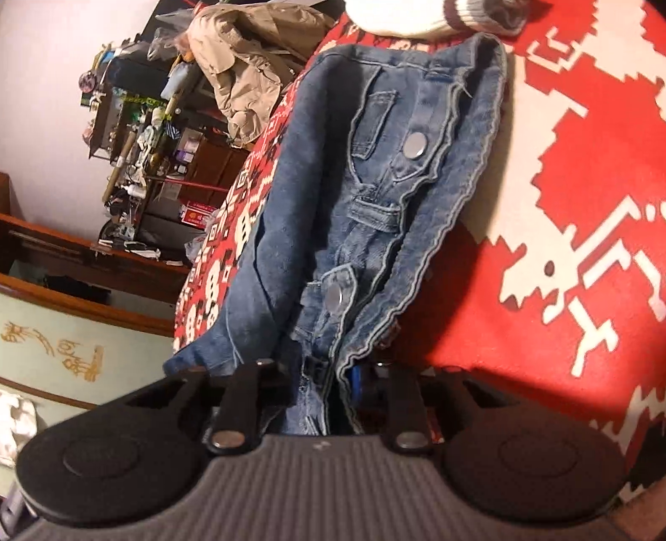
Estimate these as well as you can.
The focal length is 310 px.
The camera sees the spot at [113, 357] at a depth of 1.5 m.
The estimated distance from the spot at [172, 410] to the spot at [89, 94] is 2.3 m.
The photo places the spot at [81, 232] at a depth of 2.1 m.
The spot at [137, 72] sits 1.2 m from the camera.
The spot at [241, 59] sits 0.8 m from the camera.
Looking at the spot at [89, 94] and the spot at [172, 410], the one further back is the spot at [89, 94].
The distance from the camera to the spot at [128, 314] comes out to 1.7 m.
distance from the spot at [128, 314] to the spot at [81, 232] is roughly 1.2 m
